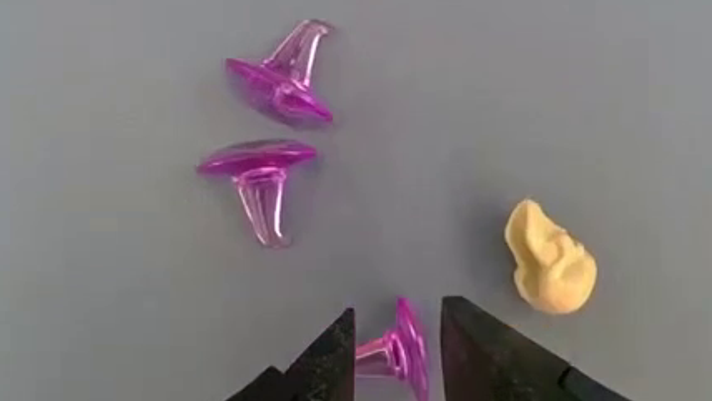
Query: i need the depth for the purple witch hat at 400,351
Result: Estimated at 116 millimetres.
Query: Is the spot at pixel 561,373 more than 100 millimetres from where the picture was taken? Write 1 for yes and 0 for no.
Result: 0
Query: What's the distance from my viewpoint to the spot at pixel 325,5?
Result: Somewhere near 117 millimetres.
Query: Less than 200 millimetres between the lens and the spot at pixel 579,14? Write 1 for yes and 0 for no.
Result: 1
